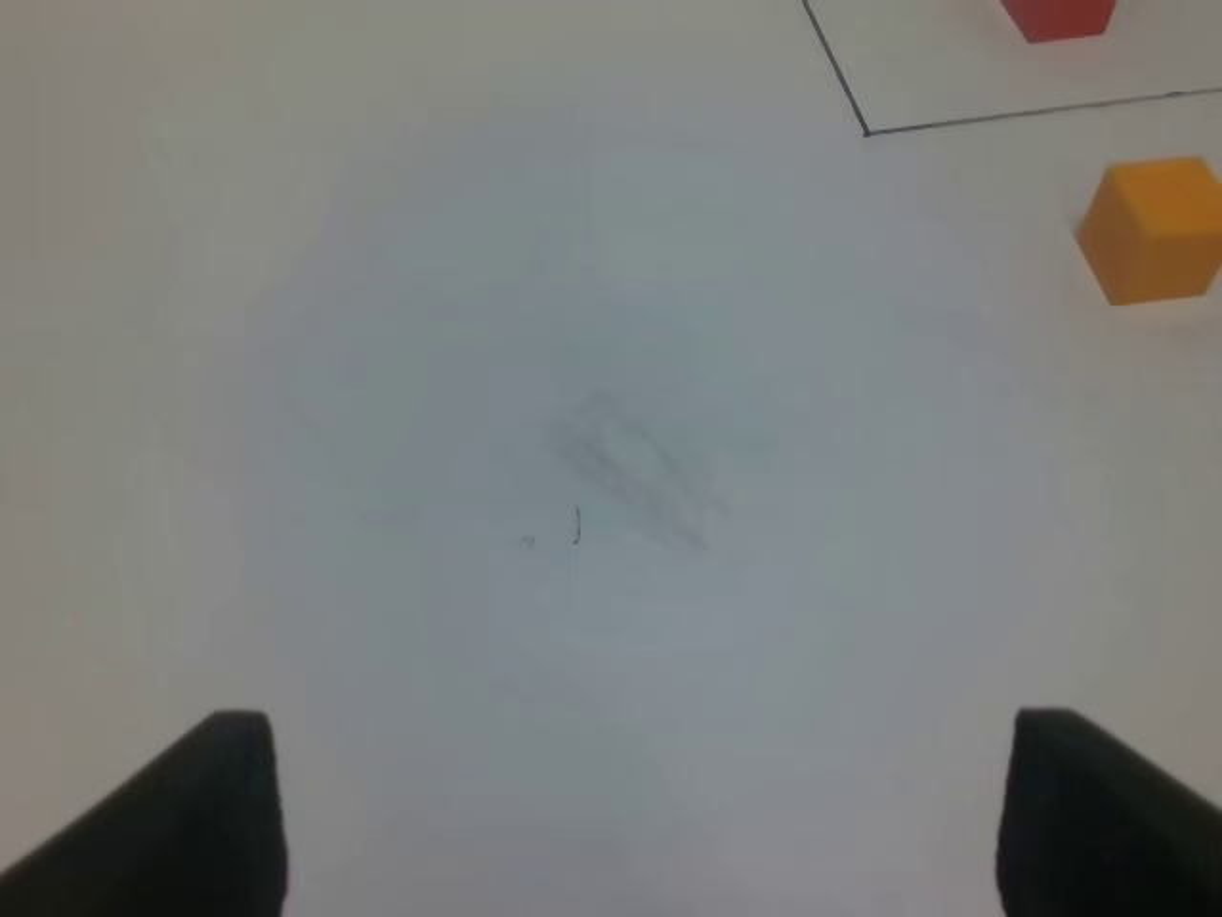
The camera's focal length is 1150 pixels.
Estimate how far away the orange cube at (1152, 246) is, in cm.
44.5
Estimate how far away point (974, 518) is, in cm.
41.3
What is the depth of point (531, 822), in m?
0.351
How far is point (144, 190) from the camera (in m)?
0.499
